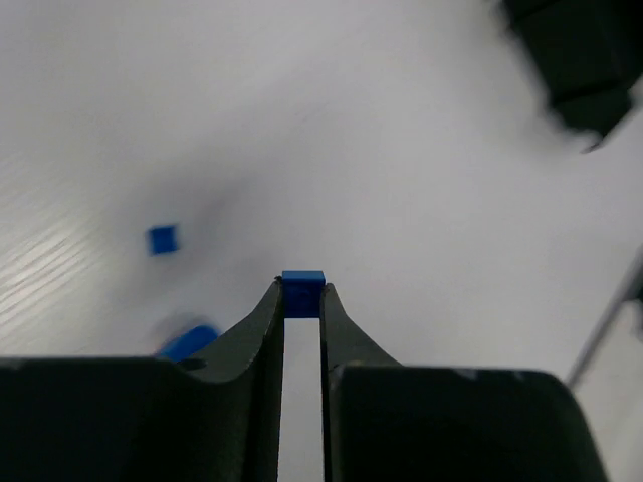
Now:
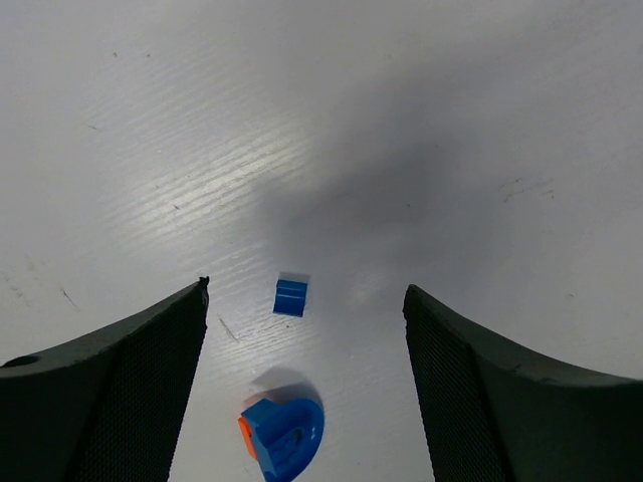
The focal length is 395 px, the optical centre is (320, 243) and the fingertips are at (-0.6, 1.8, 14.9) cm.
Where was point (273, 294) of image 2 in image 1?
[146, 246]
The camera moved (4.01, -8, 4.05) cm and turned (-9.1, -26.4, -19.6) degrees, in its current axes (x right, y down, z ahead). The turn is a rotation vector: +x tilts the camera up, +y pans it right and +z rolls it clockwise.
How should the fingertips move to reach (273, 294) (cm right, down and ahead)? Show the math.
Match in image 1: (146, 246)
Lens distortion: small
Corrected for the turn = (146, 246) rotated by (9.1, 26.4, 19.6) degrees = (353, 160)
Disparity in y = 160 - 294 = -134 px
Pixels from centre = 160 - 243 = -83 px
Depth = (focal length * move down - pixels from centre * move ahead) / disparity = (395 * (-8) - (-83) * 4.05) / (-134) = (-3160 - (-336.15)) / (-134) = -2823.85 / (-134) = 21.1 cm
Right of the camera = (x - centre x) * depth / focal length = (273 - 320) * 21.1 / 395 = -2.5 cm
Down from the camera = (y - centre y) * depth / focal length = (294 - 243) * 21.1 / 395 = 2.7 cm
From the fingertips = (right, down, depth) - fingertips = (-2.5, 2.7, 21.1) - (-0.6, 1.8, 14.9) = (-1.9, 0.9, 6.2) cm
Between the fingers? no
